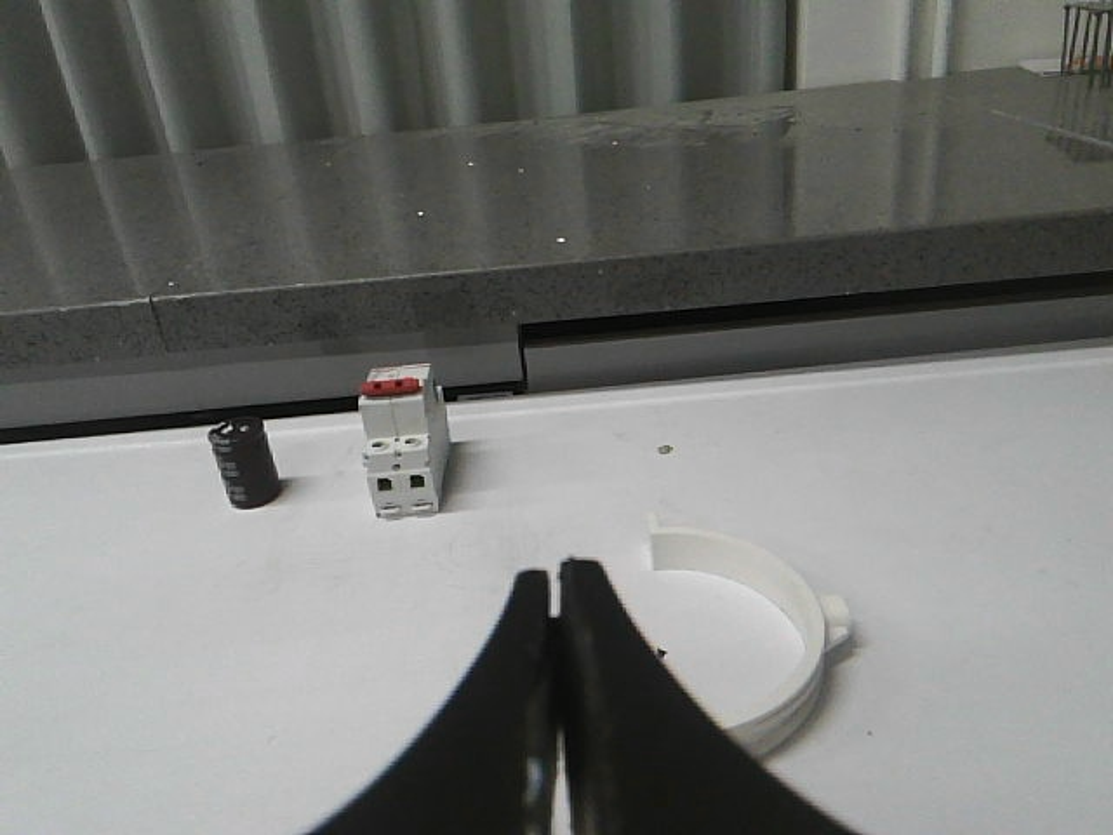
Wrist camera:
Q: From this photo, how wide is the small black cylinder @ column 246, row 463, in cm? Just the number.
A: 2.9
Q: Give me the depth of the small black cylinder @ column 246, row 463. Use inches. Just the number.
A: 19.0
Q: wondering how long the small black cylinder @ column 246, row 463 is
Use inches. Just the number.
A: 2.0
